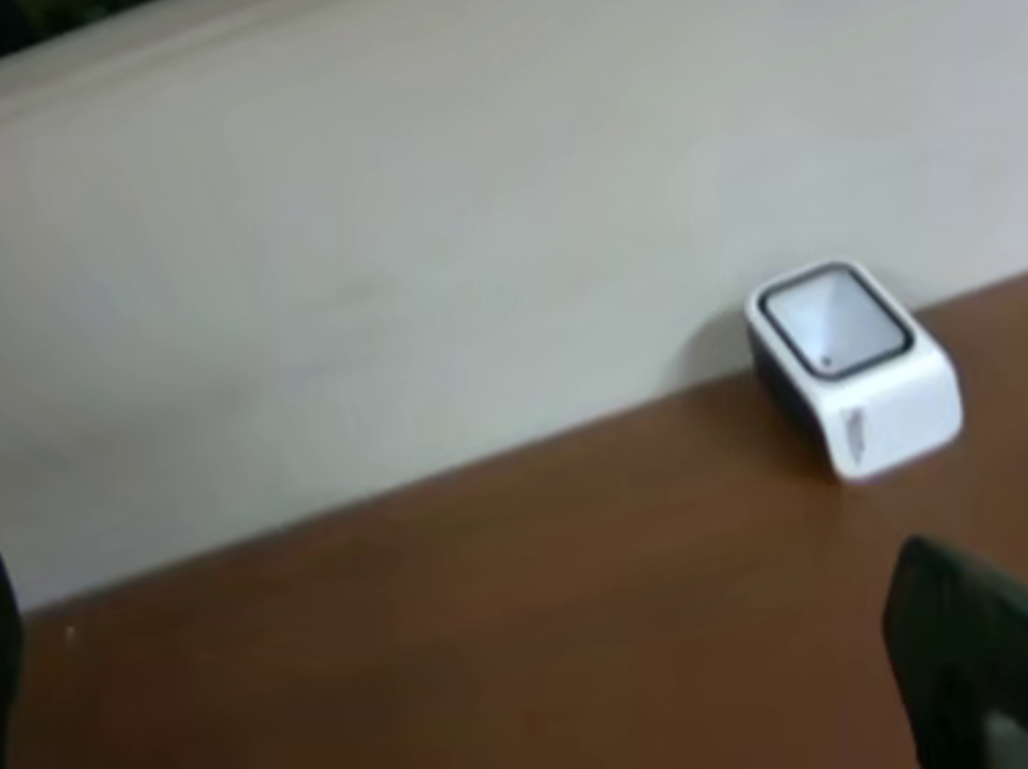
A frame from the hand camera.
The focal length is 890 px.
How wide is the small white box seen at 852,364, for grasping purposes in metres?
0.097
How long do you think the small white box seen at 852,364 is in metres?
0.141
